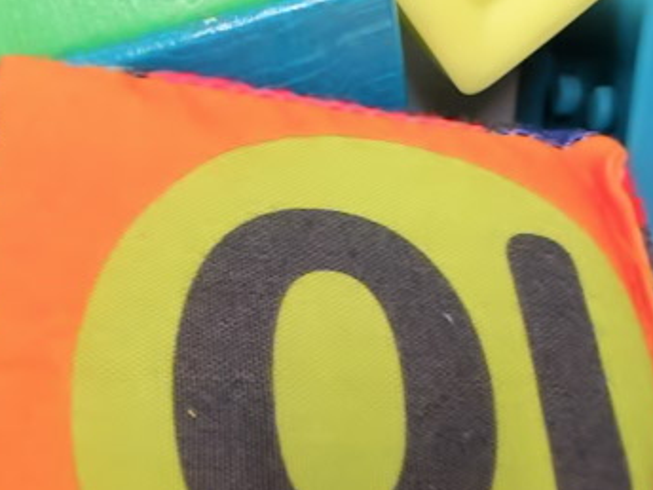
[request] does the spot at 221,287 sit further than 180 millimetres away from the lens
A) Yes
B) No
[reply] B)
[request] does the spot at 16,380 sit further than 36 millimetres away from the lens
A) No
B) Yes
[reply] B)
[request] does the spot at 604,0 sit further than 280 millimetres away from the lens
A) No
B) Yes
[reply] A)
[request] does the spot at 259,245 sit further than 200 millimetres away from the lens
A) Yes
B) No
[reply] B)
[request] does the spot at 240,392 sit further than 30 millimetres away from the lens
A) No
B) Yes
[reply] B)
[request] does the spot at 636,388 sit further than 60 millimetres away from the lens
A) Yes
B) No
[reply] A)
